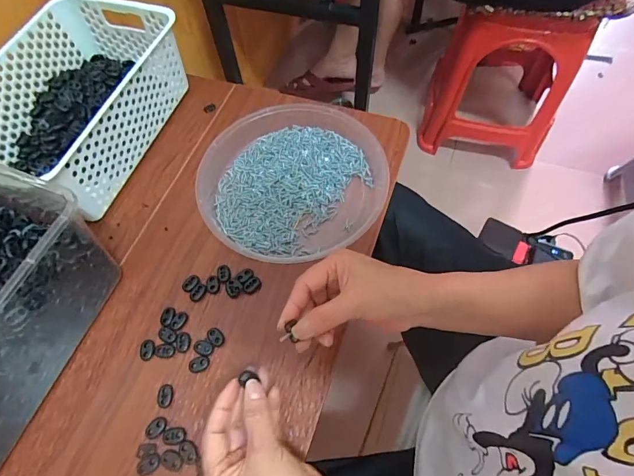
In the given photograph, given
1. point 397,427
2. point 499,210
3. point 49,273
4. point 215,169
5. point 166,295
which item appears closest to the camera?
point 49,273

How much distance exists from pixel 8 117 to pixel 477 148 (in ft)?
3.703

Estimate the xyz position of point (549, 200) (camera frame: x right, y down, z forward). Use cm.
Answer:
(70.2, -11.2, 117.6)

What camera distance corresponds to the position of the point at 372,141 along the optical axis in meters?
0.503

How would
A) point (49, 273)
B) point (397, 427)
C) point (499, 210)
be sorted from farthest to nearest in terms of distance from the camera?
point (499, 210)
point (397, 427)
point (49, 273)

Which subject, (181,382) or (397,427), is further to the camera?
(397,427)

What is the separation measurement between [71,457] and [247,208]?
0.321m

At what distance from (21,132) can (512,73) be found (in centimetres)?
145.1

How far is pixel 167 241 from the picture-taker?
479mm

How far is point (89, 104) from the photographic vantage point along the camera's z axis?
0.547 metres

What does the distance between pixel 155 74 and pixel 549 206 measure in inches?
45.11

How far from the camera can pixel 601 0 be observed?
30.40 inches

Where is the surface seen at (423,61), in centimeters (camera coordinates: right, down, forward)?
(39.9, -66.5, 144.6)

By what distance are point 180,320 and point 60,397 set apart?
150 mm

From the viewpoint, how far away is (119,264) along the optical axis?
471 millimetres

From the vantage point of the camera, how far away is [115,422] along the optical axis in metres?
0.383

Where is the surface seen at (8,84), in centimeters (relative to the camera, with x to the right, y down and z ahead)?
(-42.3, -21.0, 50.4)

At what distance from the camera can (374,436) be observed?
796 millimetres

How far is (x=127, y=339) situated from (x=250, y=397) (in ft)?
0.672

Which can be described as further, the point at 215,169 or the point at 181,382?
the point at 215,169

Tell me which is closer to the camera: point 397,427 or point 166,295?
point 166,295

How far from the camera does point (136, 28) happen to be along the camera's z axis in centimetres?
55.2

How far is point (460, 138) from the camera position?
1140 millimetres
